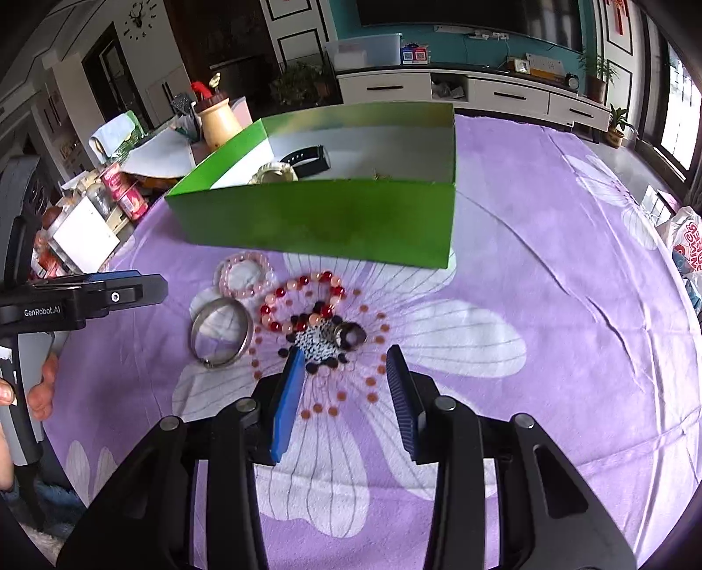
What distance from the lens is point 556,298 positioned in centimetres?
15.8

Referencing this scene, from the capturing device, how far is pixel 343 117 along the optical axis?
0.306m

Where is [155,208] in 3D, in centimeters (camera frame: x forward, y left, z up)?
(38.8, 35.0, 13.9)

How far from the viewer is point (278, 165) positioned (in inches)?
10.94

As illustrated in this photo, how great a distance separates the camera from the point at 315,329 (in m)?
0.185

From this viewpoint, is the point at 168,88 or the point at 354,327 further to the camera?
the point at 168,88

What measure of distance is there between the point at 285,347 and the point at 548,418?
0.586 ft

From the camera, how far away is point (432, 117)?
0.269 metres

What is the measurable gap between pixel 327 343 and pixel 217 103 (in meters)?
0.415

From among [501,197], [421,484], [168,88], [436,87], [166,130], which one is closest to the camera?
[421,484]

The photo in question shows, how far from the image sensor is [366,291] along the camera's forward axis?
19.7 cm

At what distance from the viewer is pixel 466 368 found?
0.481 ft

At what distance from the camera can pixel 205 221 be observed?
238 millimetres

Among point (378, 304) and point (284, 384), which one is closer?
point (284, 384)

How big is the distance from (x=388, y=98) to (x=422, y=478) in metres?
1.898

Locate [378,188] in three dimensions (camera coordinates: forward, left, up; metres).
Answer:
(0.154, -0.019, 0.058)

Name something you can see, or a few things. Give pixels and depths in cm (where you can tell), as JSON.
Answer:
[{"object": "ring", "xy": [351, 336]}, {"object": "white TV cabinet", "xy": [474, 94], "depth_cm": 127.2}, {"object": "green box", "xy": [334, 224], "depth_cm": 19.2}, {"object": "pink bead bracelet", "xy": [244, 274]}, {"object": "black-and-white bead string", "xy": [318, 344]}, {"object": "silver bangle", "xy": [222, 333]}]

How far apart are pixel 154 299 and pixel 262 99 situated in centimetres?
385.8
